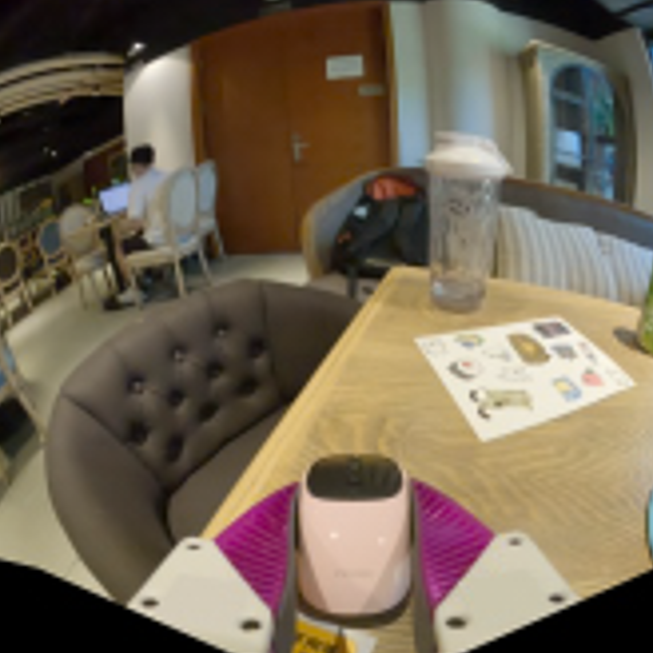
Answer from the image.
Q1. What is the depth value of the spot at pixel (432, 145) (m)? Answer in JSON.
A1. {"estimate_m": 2.414}

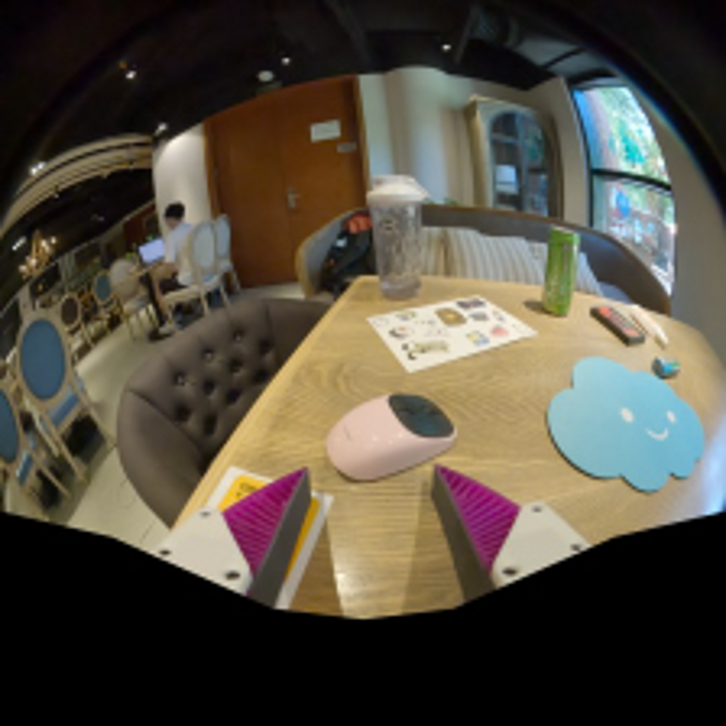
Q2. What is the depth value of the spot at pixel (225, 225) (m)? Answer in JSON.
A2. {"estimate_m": 2.469}

